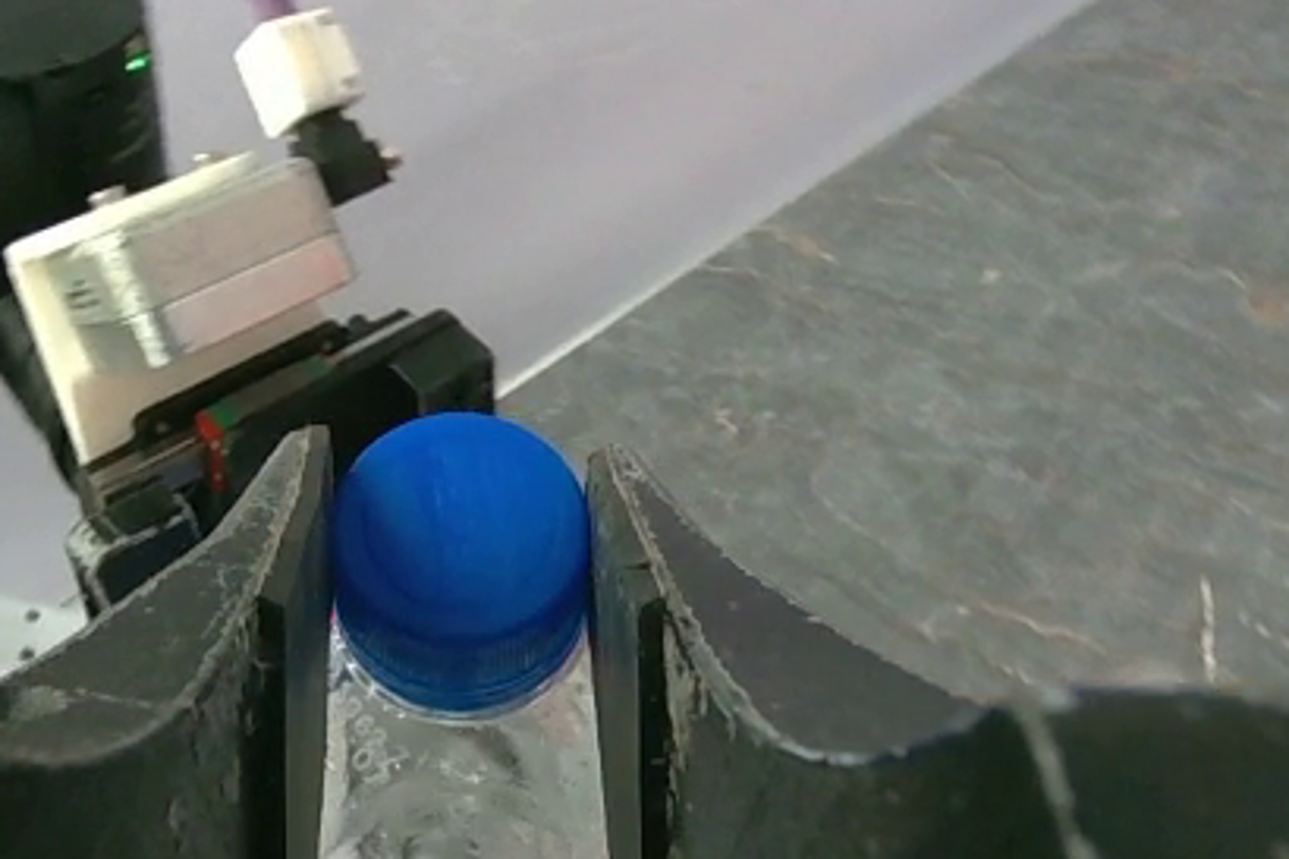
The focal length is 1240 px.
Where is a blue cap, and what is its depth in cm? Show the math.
Pixel: (460, 549)
Endpoints: (460, 413), (460, 709)
Span in pixels = 709 - 413 = 296 px
Actual span ≈ 3.3 cm
Distance = focal length · actual span / span in pixels = 1240 · 3.3 / 296 = 13.8 cm
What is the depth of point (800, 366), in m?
0.635
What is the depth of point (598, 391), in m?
0.708
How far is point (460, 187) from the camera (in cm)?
76.7
